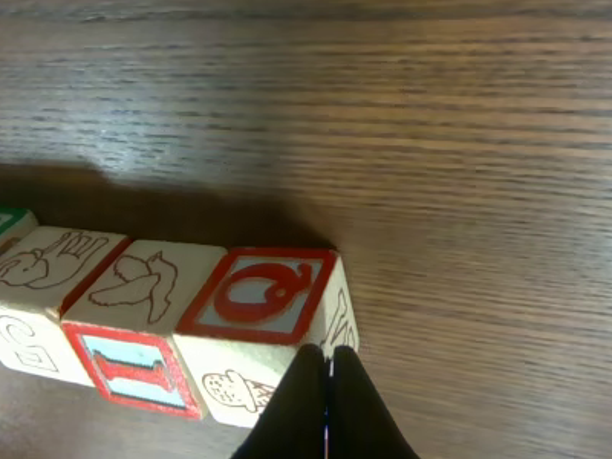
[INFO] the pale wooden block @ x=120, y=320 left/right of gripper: left
